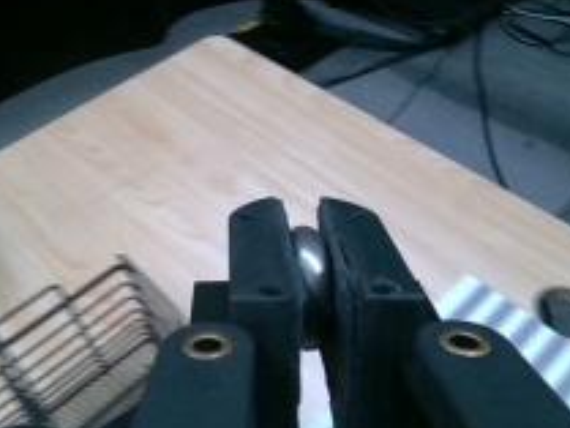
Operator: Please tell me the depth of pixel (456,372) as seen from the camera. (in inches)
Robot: 2.6 inches
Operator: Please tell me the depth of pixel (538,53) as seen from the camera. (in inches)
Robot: 71.7 inches
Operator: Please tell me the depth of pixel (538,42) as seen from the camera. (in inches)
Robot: 73.1 inches
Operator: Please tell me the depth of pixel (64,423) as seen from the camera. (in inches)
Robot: 17.2 inches
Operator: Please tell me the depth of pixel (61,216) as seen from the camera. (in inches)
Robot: 22.9 inches
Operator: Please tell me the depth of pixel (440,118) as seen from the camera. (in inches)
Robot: 64.6 inches
